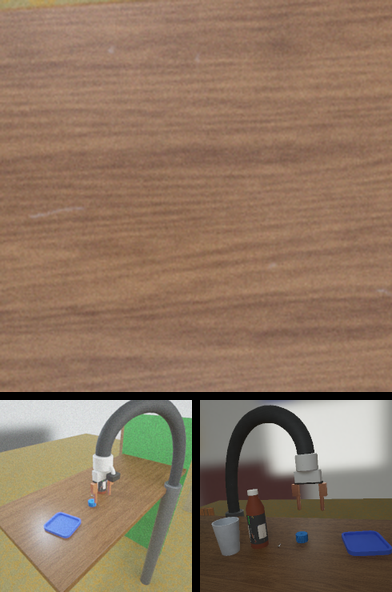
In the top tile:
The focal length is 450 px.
1. From this vantage point, how far off is pixel (x=381, y=149), in cm? Digits only.
18.4
2. What's the depth of pixel (x=272, y=284) in this frame, in cm? Digits only.
17.8
3. Checking: how far is pixel (x=53, y=331) from my camera right now, in cm? Digits only.
17.3
4. Camera-to-pixel (x=81, y=378) range, in cm? Digits only.
17.3
5. how far is pixel (x=389, y=104) from pixel (x=121, y=188) in real life
(in cm) Digits only.
11.1
